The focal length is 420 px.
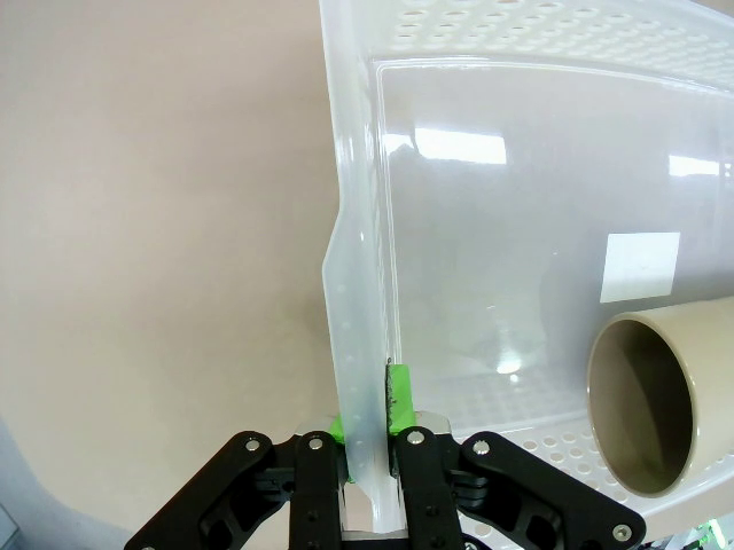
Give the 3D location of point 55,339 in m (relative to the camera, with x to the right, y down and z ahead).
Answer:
(-0.235, 0.044, 0.250)

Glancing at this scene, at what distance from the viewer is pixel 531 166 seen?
0.632ft

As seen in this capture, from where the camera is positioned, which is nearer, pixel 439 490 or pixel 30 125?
pixel 439 490

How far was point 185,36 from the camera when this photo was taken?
0.175m

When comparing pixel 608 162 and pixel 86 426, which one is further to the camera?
pixel 86 426

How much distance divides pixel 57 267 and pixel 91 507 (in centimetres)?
28.2

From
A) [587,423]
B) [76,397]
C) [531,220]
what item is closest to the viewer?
[531,220]

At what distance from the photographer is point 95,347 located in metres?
0.246

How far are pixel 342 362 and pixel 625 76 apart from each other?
20.4cm

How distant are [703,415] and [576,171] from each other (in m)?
0.135

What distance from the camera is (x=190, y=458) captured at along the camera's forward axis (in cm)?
27.1

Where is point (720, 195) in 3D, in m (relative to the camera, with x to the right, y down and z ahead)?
(0.227, -0.055, 0.192)

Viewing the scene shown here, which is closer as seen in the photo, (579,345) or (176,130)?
(176,130)

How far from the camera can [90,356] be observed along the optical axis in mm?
250

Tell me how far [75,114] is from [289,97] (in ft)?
0.459

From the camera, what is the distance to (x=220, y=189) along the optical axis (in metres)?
0.201

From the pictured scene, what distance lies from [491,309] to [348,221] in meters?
0.141

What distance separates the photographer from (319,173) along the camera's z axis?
194 mm

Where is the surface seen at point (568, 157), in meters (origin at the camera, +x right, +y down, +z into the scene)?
(0.104, -0.064, 0.190)

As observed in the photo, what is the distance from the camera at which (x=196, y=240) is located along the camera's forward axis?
0.212 m

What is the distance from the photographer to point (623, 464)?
181 mm

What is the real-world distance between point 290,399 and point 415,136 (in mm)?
164

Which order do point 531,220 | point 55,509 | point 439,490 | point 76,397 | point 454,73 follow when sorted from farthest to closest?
point 55,509 → point 76,397 → point 531,220 → point 454,73 → point 439,490
